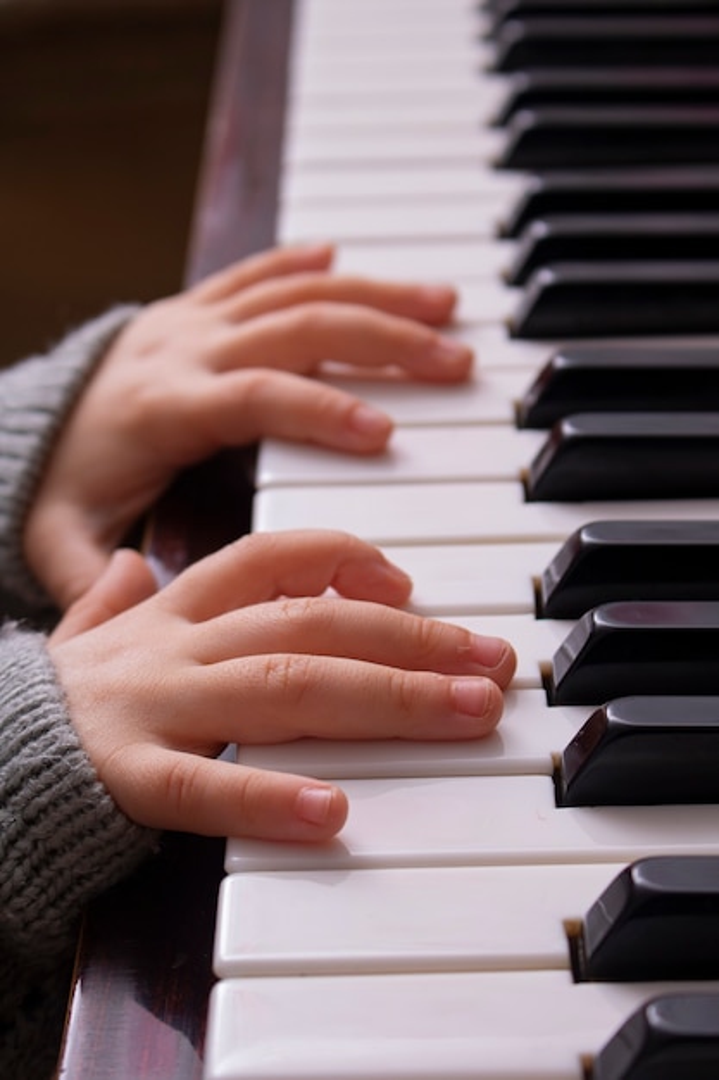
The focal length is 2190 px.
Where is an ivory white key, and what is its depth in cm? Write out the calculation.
Position in the image: (404, 920)
Edge pixels: (218, 930), (590, 906)
Span in the image = √((590 − 218)² + (930 − 906)²) = 373 px
Physical span ≈ 5.0 cm
Distance from the camera = focal length × physical span / span in the image = 2190 × 5.0 / 373 = 29.4 cm
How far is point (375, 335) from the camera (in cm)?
39.8
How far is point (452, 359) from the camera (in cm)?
39.2
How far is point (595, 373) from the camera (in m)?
0.373
